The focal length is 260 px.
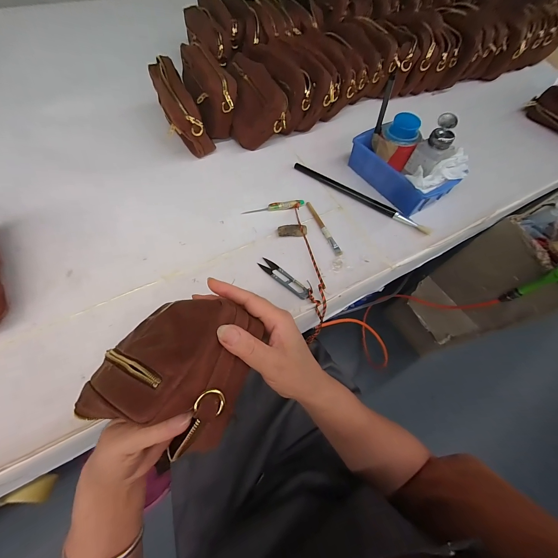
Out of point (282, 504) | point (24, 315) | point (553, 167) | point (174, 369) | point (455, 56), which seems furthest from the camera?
point (455, 56)

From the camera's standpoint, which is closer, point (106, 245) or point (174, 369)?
point (174, 369)

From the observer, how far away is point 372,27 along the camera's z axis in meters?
0.638

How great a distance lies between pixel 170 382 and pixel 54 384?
0.254 meters

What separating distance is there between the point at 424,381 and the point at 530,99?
1076 mm

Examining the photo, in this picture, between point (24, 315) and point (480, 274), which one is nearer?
point (24, 315)

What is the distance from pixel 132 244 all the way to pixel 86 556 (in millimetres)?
378

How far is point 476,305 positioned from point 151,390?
885mm

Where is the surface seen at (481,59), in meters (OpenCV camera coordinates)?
(0.575, -0.624, 0.713)

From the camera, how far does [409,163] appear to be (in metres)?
0.514

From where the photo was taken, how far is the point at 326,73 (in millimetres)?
529

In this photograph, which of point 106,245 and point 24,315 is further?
point 106,245

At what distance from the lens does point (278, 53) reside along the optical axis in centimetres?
54.6

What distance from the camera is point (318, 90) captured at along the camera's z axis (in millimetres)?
550

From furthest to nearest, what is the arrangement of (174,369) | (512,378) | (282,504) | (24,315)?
(512,378) → (24,315) → (282,504) → (174,369)

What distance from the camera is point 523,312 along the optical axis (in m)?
0.648

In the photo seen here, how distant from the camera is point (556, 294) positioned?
57.3 cm

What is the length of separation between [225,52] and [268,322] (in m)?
0.697

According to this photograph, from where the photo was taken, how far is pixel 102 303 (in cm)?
39.3

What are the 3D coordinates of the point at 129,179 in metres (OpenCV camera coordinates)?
(-0.298, -0.200, 0.510)

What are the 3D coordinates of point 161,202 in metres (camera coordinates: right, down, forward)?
(-0.224, -0.147, 0.492)

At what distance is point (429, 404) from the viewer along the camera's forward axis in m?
1.187

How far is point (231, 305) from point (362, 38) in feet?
2.714
